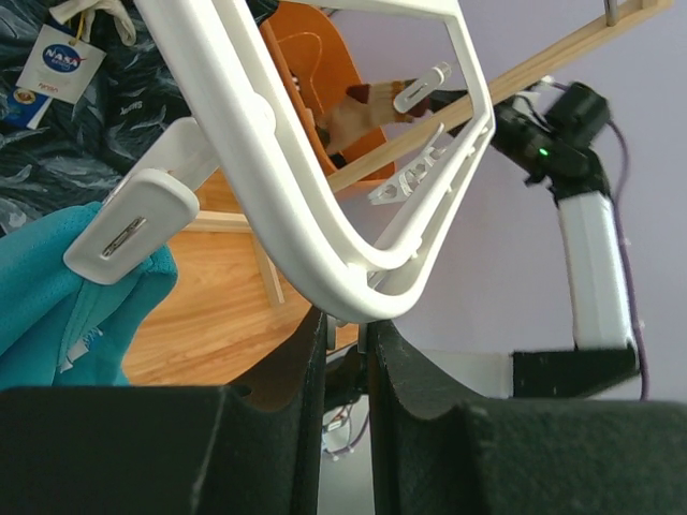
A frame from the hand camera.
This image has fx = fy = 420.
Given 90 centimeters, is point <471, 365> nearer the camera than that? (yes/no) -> Yes.
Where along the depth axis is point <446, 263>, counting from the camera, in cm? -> Roughly 86.3 centimeters.
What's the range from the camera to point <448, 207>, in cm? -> Roughly 18.7 centimeters.
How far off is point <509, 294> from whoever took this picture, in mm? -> Roughly 807 millimeters.
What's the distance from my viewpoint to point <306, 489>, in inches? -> Roughly 2.8 inches.
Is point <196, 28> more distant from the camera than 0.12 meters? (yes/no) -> No.
